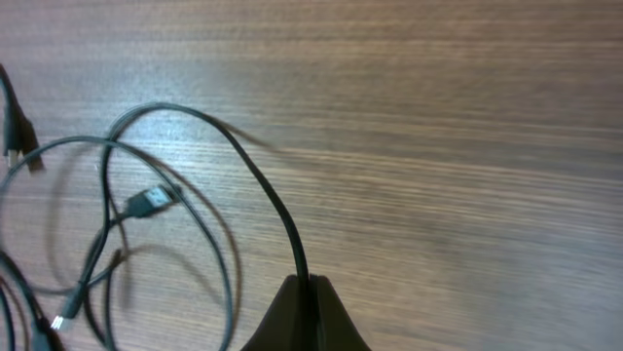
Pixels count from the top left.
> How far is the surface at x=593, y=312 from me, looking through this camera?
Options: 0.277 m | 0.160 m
0.160 m
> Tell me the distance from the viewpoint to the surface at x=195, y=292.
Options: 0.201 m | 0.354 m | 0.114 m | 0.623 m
0.201 m
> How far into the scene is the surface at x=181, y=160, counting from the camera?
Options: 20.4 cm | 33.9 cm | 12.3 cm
20.4 cm
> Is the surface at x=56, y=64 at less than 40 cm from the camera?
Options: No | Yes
Yes
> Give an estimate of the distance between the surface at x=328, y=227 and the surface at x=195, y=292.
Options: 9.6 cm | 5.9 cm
9.6 cm
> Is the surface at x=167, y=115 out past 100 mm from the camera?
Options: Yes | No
Yes
